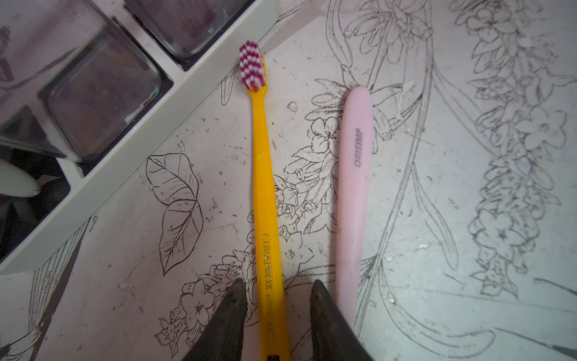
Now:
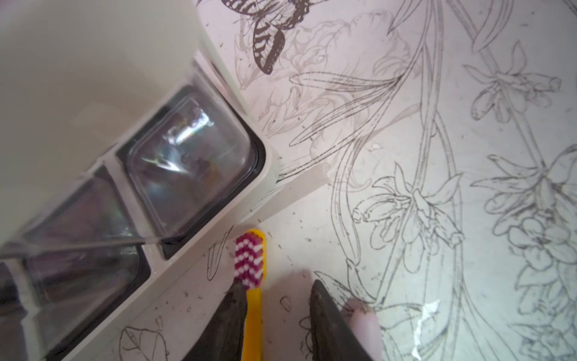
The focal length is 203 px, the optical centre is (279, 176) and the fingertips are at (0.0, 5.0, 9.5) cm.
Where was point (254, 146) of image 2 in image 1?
out of view
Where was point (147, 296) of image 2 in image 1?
[170, 114]
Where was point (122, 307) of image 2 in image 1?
[151, 116]
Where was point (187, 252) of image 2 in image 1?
[201, 66]
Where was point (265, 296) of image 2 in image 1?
[274, 105]
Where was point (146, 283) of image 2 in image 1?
[168, 93]
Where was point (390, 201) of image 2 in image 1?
[375, 17]
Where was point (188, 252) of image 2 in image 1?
[202, 66]
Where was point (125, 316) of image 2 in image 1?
[150, 128]
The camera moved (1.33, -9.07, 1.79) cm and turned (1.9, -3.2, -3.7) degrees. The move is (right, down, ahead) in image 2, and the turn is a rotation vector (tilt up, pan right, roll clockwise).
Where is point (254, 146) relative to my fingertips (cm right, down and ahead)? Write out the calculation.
In image 1: out of view, so can't triangulate
Depth by eye ≈ 9.8 cm
Right of the camera = (x − centre x) × depth ÷ focal length = (254 − 279) × 9.8 ÷ 203 = -1.2 cm
Down from the camera = (y − centre y) × depth ÷ focal length = (146 − 176) × 9.8 ÷ 203 = -1.4 cm
Offset = (right, down, depth) − fingertips = (-1.2, -1.4, 9.8) − (0.0, 5.0, 9.5) = (-1.2, -6.4, 0.3) cm
If I closed now, would that point be between the fingertips? no
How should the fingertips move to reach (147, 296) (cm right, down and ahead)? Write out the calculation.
In image 1: (170, 114)
Lens distortion: small
With the camera's turn undone = (170, 114) rotated by (-1.9, 3.2, 3.7) degrees = (189, 117)
Disparity in y = 117 − 296 = -179 px
Pixels from centre = 117 − 176 = -59 px
Depth = (focal length × move down − pixels from centre × move ahead) ÷ disparity = (203 × (-9.07) − (-59) × 1.79) ÷ (-179) = (-1841.21 − (-105.61)) ÷ (-179) = -1735.6 ÷ (-179) = 9.7 cm
Right of the camera ≈ -6.3 cm
Down from the camera ≈ 5.3 cm
Offset = (right, down, depth) − fingertips = (-6.3, 5.3, 9.7) − (0.0, 5.0, 9.5) = (-6.3, 0.3, 0.2) cm
If I closed now, would that point be between the fingertips? no
